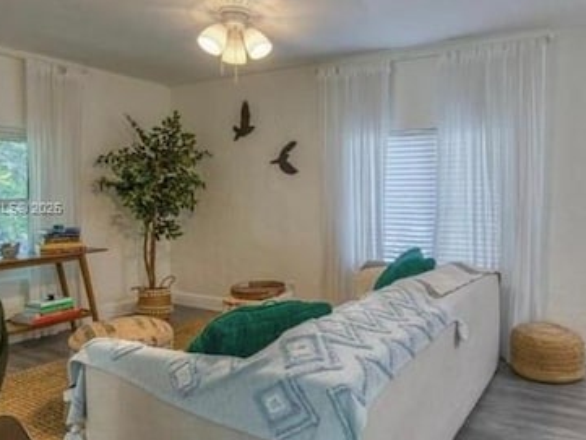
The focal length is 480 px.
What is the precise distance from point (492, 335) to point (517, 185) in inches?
41.5

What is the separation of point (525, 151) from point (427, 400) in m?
2.05

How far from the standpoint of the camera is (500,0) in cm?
266

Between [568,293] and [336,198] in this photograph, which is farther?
[336,198]

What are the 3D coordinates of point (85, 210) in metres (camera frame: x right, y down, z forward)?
(-1.83, -0.09, 4.78)

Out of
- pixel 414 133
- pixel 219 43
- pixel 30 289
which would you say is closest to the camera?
pixel 219 43

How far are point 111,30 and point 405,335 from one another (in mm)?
3045

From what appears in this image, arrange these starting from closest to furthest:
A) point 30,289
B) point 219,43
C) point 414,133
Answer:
1. point 219,43
2. point 414,133
3. point 30,289

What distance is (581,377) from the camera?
9.28 feet

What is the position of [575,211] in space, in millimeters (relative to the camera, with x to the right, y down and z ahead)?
(1950, -54, 3048)

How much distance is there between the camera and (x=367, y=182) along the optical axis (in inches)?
154

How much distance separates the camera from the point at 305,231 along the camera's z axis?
4456 millimetres

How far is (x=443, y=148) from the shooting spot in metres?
3.49

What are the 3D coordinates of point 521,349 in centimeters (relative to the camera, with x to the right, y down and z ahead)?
(149, 85, 294)

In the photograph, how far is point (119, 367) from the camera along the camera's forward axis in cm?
179

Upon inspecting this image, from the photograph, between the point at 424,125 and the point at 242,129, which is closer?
the point at 424,125

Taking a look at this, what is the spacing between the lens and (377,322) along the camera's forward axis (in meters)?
1.78

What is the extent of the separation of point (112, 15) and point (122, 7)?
0.19 metres

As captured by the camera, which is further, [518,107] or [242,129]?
[242,129]

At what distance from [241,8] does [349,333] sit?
1.92 m

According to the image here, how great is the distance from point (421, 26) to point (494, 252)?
167 centimetres

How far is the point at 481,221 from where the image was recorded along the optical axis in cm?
333

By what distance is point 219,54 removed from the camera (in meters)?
2.80
